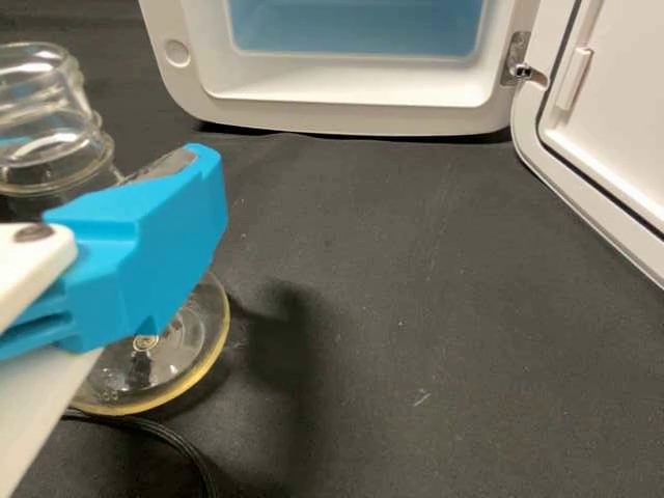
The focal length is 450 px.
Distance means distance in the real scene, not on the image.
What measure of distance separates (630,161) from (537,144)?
0.205 ft

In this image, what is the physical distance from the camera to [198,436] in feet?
0.63

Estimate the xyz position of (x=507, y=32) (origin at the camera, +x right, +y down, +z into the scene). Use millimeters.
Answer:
(114, -138, 291)

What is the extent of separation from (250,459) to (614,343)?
0.17m

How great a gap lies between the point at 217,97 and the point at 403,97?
139 millimetres

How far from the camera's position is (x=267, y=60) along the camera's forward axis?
0.39m

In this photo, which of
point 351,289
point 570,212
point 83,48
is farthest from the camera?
point 83,48

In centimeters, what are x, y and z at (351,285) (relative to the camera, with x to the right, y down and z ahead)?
(1.3, 2.0, 24.6)

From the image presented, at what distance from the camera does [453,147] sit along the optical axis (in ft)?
1.11

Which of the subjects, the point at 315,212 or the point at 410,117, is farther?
the point at 410,117

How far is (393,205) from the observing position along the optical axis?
11.52 inches

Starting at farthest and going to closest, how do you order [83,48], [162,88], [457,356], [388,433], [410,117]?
[83,48] → [162,88] → [410,117] → [457,356] → [388,433]

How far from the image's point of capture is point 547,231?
271 mm

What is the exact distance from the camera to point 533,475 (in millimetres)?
176

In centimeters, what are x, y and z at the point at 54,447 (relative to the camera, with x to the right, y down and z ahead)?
(-11.4, 8.2, 18.9)

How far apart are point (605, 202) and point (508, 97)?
0.11m

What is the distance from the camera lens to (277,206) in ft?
0.97

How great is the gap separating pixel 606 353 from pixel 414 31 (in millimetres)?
328

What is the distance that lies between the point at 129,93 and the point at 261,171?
0.18 metres

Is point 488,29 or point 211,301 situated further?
point 488,29

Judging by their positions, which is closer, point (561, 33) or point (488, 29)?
point (561, 33)

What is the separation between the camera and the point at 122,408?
18.9 centimetres

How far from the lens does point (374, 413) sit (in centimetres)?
19.6
